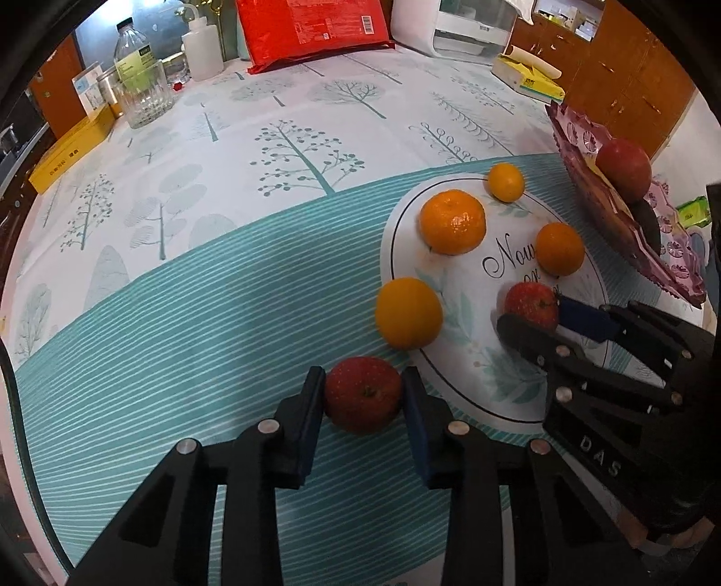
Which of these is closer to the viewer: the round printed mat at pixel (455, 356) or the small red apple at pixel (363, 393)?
small red apple
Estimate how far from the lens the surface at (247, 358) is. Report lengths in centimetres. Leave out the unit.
13.5
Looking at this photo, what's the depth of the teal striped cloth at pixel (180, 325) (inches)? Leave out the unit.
5.4
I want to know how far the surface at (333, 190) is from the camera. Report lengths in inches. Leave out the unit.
7.2
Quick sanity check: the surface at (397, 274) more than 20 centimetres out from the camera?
No
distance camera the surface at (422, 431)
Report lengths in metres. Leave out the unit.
0.077
